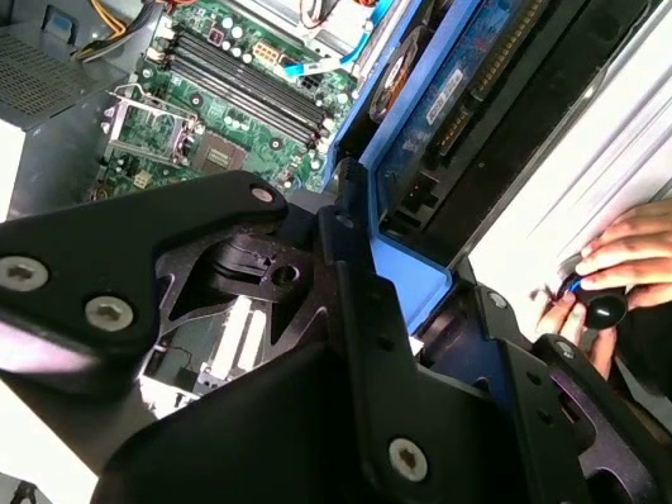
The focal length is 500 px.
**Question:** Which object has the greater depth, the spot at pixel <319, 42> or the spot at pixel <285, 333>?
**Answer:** The spot at pixel <319, 42>.

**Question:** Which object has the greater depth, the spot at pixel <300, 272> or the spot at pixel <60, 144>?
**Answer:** The spot at pixel <60, 144>.

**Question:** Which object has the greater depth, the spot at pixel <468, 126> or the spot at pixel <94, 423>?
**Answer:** The spot at pixel <468, 126>.

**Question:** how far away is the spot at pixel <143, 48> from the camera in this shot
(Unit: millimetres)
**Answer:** 411 mm.

